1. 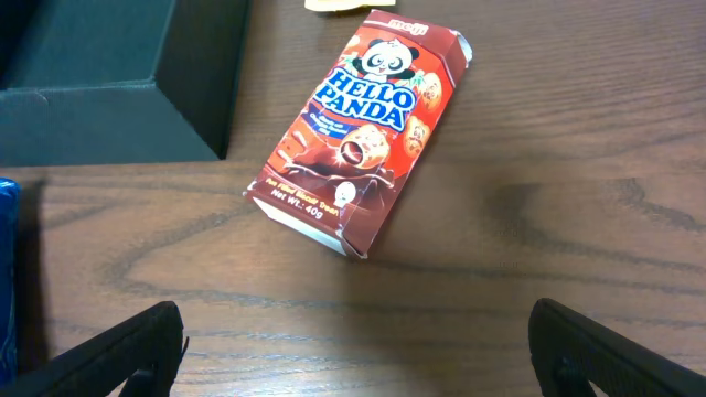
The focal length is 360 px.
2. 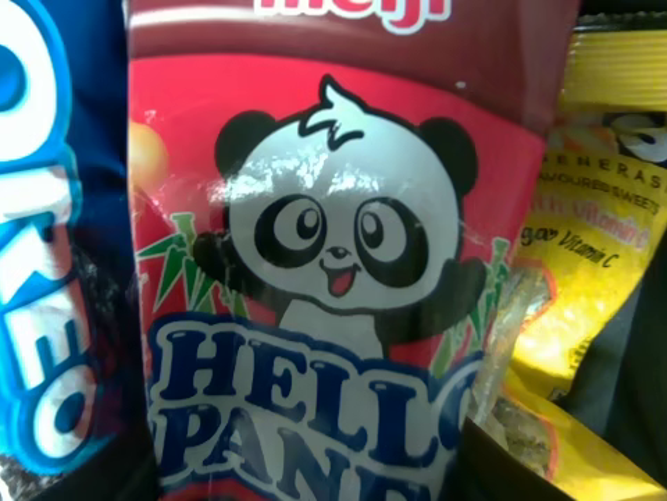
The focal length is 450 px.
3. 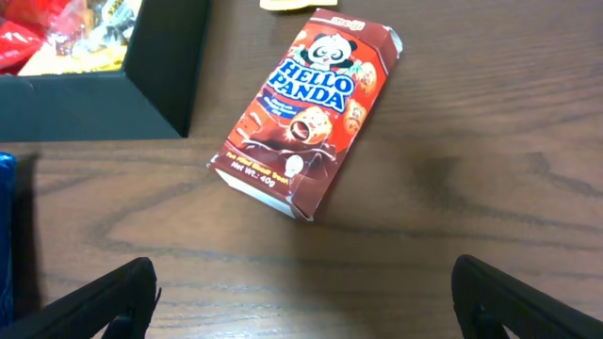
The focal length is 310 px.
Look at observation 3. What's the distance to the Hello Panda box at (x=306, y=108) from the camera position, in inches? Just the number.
7.4
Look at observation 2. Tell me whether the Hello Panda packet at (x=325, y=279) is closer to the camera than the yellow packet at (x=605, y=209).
yep
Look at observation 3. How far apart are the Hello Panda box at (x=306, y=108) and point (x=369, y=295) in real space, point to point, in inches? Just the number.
4.7
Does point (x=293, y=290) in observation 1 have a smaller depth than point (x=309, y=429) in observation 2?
nope
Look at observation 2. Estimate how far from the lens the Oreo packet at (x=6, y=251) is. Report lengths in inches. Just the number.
3.0
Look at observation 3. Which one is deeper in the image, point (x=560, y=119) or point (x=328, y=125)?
point (x=560, y=119)
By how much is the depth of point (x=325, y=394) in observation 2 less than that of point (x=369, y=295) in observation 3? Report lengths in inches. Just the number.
4.9
